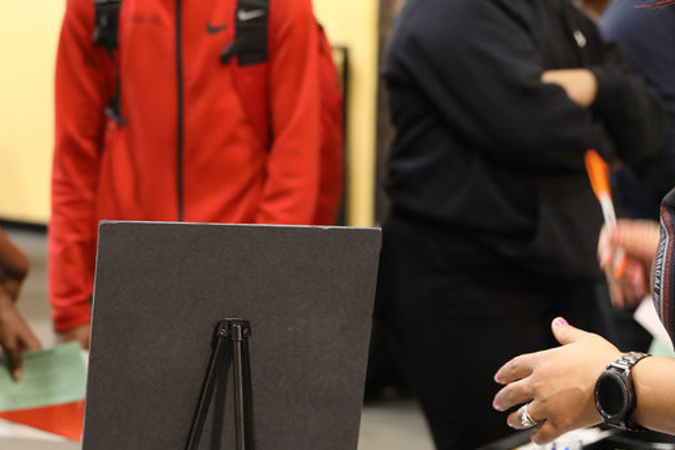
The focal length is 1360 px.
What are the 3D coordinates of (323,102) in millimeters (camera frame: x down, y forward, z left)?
(-242, 2693, 27)

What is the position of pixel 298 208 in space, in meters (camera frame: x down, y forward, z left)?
(-0.03, 2.60, 0.07)

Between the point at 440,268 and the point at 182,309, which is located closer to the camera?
the point at 182,309

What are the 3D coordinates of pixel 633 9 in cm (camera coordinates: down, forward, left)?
(-49, 315, -68)

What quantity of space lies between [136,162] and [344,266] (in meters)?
1.40

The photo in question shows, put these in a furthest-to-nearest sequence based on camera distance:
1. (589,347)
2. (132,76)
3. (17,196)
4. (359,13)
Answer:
(17,196) → (359,13) → (132,76) → (589,347)

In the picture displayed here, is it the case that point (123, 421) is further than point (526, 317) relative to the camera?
No

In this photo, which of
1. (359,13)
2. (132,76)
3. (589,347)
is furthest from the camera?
(359,13)

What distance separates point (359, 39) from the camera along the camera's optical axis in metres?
6.74

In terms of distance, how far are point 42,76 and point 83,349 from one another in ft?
18.6

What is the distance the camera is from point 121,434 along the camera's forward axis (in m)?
1.31

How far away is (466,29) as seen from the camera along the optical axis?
245 cm

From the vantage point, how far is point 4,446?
4.42 m

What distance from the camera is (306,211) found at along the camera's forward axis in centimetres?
260

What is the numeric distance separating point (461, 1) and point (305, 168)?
0.43 metres

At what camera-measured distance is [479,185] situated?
247 centimetres

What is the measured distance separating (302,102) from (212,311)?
4.44 ft

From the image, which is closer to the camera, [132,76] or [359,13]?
[132,76]

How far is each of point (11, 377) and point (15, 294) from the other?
156 mm

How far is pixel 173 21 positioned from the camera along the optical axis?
103 inches

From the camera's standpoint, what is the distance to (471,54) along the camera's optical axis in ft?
8.03

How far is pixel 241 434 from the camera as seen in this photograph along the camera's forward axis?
130 centimetres

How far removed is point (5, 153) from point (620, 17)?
5404 millimetres
